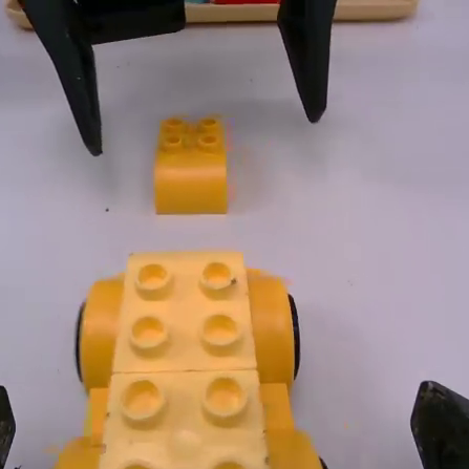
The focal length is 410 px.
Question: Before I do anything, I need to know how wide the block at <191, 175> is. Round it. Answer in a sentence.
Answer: Width-wise, the block at <191, 175> comes in at 3 centimetres.

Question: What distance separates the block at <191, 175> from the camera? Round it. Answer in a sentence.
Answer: In this image, the depth of the block at <191, 175> is roughly 18 centimetres.

